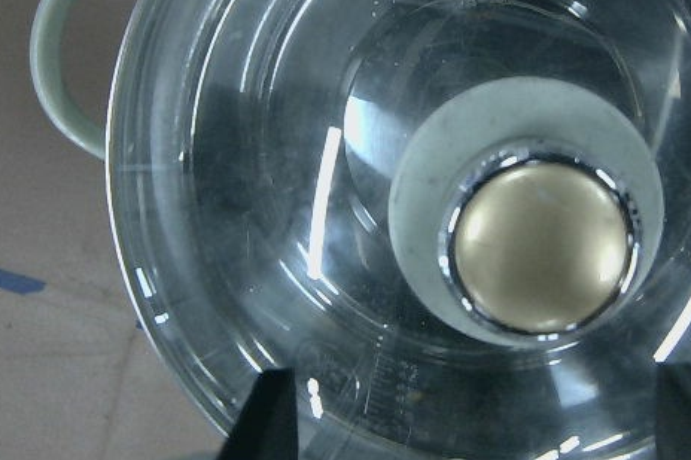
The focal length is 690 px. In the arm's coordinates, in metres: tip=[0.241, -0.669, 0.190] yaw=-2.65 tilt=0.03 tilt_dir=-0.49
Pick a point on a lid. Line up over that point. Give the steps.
Lid: pixel (569, 27)
Spot straight below the gripper: (452, 222)
Offset right in the picture: about 0.048 m
Offset up in the picture: about 0.091 m
Picture right, in the arm's axes = (cos(yaw), sin(yaw)) = (cos(-2.65), sin(-2.65)) = (-0.882, -0.472)
Picture up, in the arm's axes = (-sin(yaw), cos(yaw)) = (0.472, -0.882)
Move = offset right * picture right + offset up * picture up = 0.048 * (-0.882, -0.472) + 0.091 * (0.472, -0.882) = (0.001, -0.103) m
Target = tip + move = (0.241, -0.669) + (0.001, -0.103) = (0.242, -0.772) m
Length of the move = sqrt(0.001^2 + (-0.103)^2) = 0.103 m
Lined up to begin with (within 0.02 m)? 0.103 >= 0.02, so no
